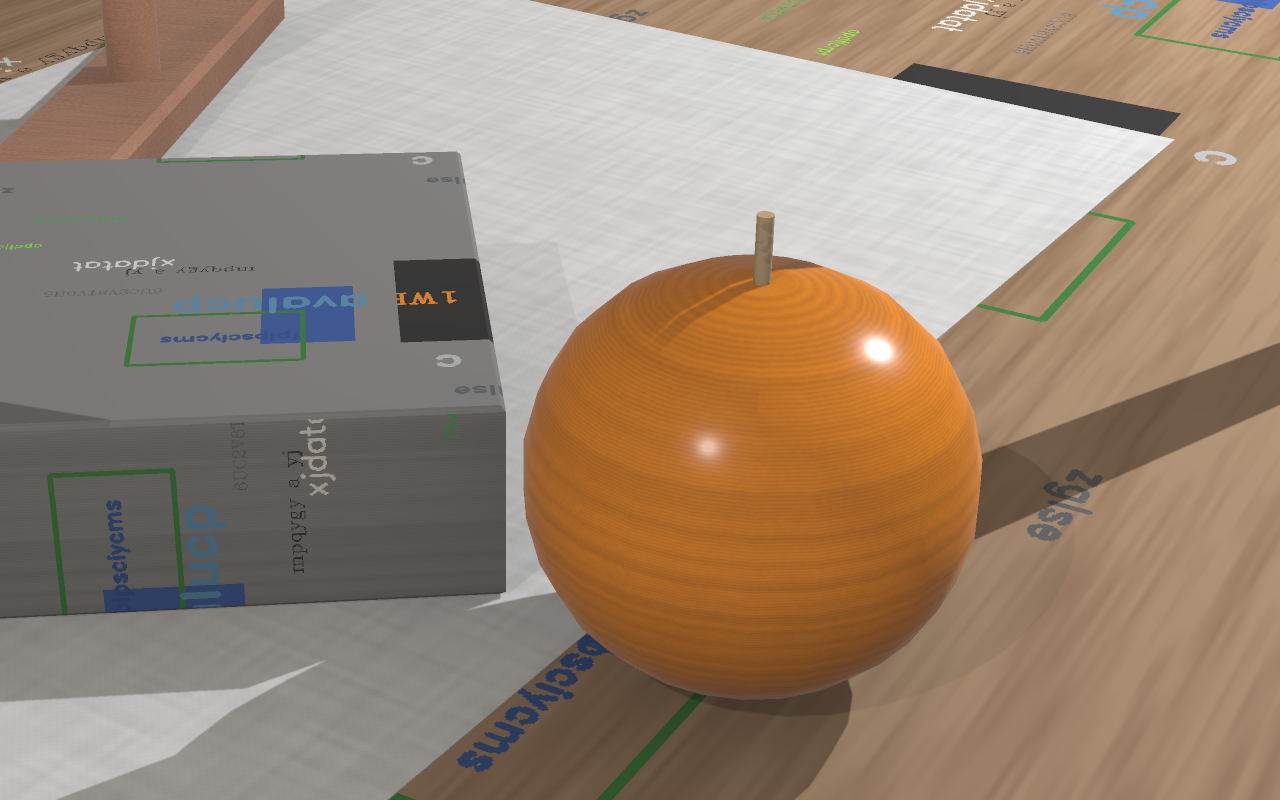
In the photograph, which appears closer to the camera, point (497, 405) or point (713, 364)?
point (713, 364)

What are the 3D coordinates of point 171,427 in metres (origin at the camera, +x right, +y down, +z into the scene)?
(-0.069, 0.004, 0.326)

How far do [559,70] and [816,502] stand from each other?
306 mm

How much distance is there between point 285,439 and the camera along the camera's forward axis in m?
0.329

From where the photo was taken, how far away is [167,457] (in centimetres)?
32.8

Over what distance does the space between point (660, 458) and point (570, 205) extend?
20.8cm

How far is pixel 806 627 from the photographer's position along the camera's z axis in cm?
29.5

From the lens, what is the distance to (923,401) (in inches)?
11.78

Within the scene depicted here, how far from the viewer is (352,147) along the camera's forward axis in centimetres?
52.1

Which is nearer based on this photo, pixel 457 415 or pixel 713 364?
pixel 713 364

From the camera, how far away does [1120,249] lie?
0.479 metres

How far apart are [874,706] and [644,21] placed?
1.082ft

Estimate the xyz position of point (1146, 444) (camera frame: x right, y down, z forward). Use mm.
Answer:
(92, 8, 399)

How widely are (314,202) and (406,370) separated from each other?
0.071 meters

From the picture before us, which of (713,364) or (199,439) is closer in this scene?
(713,364)

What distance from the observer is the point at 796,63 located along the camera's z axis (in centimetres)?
58.5

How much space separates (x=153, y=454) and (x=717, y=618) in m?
0.092

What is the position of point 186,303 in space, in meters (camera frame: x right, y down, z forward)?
(-0.075, -0.016, 0.361)

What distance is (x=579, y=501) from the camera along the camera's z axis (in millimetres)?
299

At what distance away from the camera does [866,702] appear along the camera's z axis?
1.064 feet

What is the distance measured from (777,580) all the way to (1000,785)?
47mm
